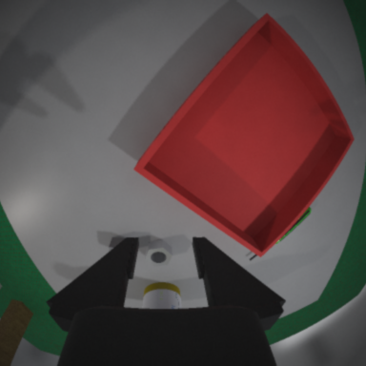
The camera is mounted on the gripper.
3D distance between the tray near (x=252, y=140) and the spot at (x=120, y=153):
5.9 inches
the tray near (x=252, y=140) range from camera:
7.9 inches
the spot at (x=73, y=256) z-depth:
9.4 inches
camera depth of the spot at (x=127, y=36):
5.9 inches
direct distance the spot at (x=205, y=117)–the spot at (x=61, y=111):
6.4 inches
